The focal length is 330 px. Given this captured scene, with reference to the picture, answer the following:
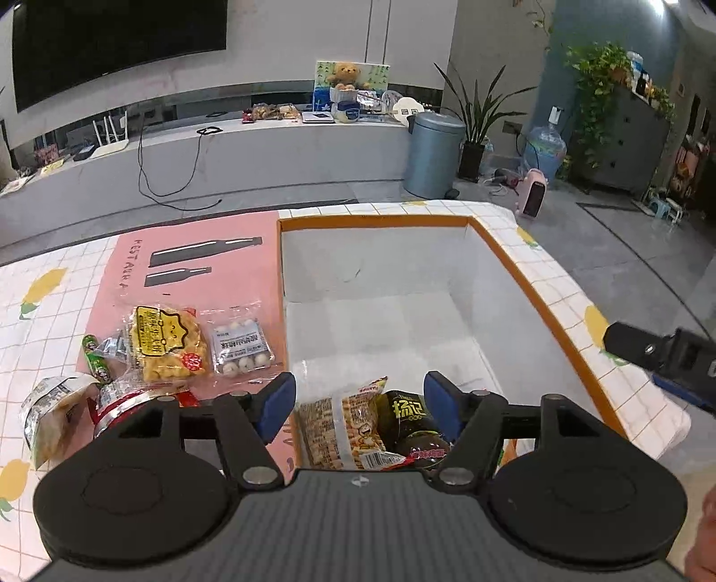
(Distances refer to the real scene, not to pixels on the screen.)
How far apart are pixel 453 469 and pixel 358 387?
249mm

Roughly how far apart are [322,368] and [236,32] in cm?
157.0

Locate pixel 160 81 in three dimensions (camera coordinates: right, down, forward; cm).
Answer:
(-92.4, -102.1, 110.3)

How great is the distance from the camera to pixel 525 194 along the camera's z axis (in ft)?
4.784

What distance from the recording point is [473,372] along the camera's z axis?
327mm

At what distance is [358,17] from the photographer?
1174 millimetres

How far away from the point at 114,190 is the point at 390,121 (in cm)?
133.2

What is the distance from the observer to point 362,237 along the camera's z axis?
334 millimetres

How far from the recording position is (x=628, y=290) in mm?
1176

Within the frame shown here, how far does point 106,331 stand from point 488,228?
1.987 feet

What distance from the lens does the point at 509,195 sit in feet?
5.532

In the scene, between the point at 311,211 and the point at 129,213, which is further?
the point at 129,213

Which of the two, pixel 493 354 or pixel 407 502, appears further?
pixel 493 354

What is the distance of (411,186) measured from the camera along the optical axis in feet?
4.980

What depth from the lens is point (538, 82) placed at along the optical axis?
62.10 inches

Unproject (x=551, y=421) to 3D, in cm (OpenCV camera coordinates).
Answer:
(5.0, 3.2, 7.3)

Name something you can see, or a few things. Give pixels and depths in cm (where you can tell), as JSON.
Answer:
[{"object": "yellow packet", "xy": [166, 344], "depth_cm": 26.8}, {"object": "striped biscuit-stick packet", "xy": [343, 424]}, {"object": "dark packet", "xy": [411, 424], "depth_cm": 25.3}, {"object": "red packet", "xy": [121, 399], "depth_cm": 23.4}, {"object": "pink mat", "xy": [200, 267], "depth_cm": 41.1}, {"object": "silvery packet", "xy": [48, 408]}]
